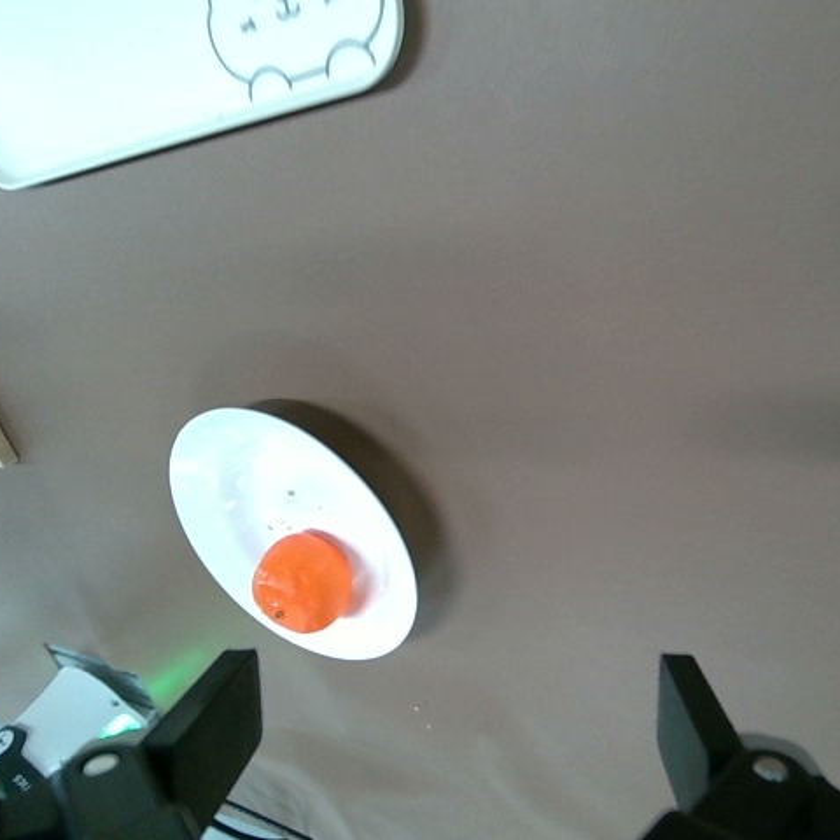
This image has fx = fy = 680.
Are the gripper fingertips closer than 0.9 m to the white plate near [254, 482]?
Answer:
yes
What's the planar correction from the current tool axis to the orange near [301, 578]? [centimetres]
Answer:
Go 13.6 cm to the left and 8.9 cm down.
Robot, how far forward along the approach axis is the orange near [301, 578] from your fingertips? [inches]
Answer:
Something like 12.4 in.
